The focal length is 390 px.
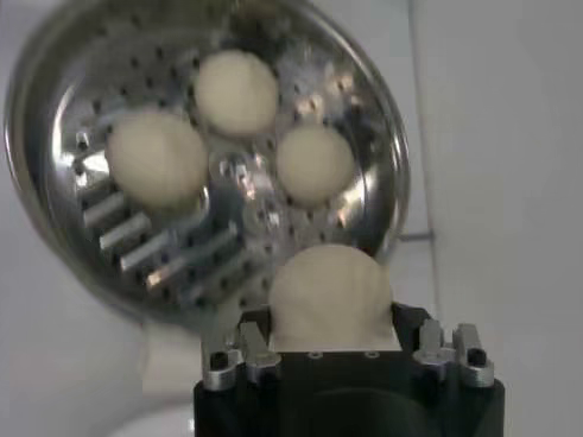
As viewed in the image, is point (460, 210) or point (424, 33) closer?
point (460, 210)

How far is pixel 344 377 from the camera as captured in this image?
0.487 ft

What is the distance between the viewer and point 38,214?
0.804ft

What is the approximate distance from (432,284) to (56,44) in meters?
0.511

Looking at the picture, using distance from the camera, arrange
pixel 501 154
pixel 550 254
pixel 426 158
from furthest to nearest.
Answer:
1. pixel 426 158
2. pixel 501 154
3. pixel 550 254

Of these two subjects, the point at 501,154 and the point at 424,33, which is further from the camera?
the point at 424,33

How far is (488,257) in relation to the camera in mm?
485

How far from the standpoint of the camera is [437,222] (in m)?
0.581

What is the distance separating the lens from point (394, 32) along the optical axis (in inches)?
26.16

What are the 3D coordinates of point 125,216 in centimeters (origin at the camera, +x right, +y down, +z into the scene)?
(-13.2, -0.1, 32.4)

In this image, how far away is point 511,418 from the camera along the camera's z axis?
0.425m

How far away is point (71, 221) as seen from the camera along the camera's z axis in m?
0.301

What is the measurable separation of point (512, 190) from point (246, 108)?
1.112 ft

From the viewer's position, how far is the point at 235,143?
0.370 metres

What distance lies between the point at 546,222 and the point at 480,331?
0.159 meters

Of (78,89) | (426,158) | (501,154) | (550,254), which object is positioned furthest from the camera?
(426,158)

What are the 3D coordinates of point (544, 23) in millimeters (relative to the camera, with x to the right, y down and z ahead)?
(309, -238, 459)

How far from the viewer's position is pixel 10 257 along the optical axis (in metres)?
0.416

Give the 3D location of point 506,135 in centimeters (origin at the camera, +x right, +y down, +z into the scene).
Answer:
(27.8, -10.7, 49.1)

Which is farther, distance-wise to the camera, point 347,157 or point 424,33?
point 424,33

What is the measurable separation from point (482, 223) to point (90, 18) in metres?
0.476

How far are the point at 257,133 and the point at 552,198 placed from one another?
1.079 feet

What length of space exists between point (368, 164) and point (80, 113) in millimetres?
247
